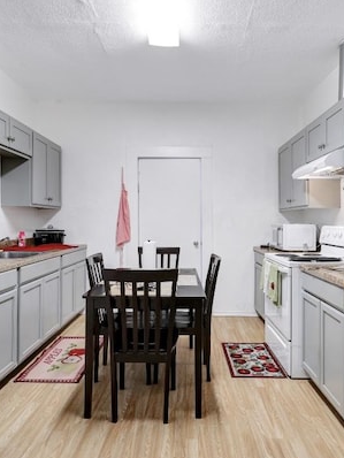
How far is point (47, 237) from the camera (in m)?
4.44
